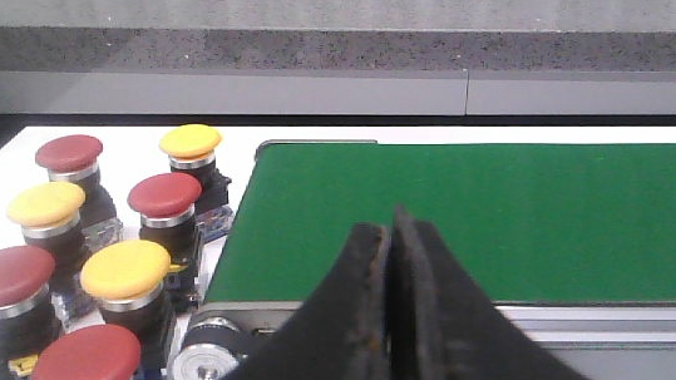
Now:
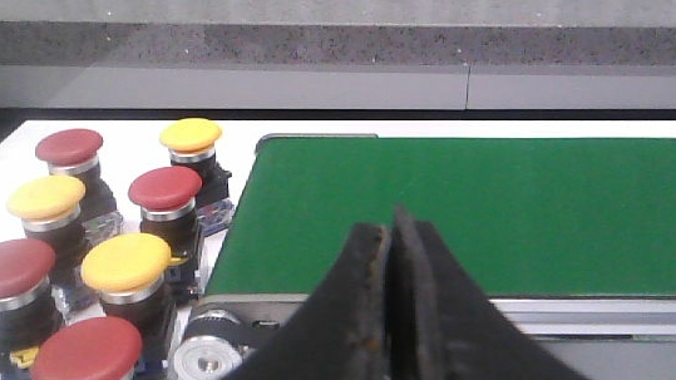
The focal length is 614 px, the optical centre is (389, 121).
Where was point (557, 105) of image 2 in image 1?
[557, 110]
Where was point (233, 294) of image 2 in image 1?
[233, 301]
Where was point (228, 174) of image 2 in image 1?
[228, 181]
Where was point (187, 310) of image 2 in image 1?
[186, 317]
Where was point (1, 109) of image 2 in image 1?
[1, 115]
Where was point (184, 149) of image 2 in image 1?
[184, 156]
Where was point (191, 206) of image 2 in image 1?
[190, 212]
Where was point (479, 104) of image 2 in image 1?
[479, 110]
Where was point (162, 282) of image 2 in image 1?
[161, 290]
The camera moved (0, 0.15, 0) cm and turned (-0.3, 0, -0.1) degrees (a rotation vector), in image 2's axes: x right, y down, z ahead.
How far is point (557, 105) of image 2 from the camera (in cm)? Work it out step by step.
Same point in image 1: (557, 110)
Lens distortion: small
Corrected for the turn = (557, 110) rotated by (0.3, 0, 0.1) degrees = (557, 107)
Disparity in y = 107 − 105 = 2 px, too small to triangulate
Depth ≈ 59.0 cm
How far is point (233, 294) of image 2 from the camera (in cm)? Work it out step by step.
Same point in image 1: (233, 301)
Lens distortion: small
Corrected for the turn = (233, 301) rotated by (0.3, 0, 0.1) degrees = (233, 297)
Disparity in y = 297 − 294 = 3 px, too small to triangulate
Depth ≈ 26.9 cm
